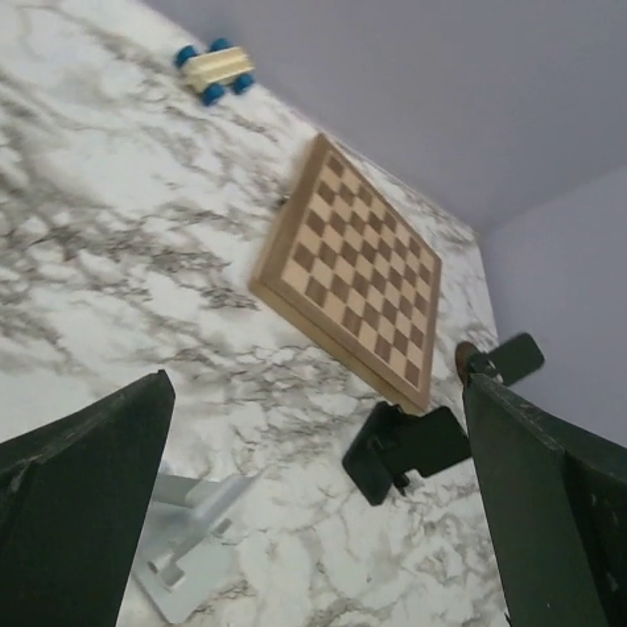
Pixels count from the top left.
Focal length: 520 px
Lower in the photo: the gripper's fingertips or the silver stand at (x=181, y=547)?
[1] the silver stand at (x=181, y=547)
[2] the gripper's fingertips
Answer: 1
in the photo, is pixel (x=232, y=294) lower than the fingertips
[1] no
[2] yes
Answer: 1
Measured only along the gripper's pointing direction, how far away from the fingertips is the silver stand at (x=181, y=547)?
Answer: 0.016 meters
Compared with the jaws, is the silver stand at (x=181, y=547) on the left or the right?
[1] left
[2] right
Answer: 1
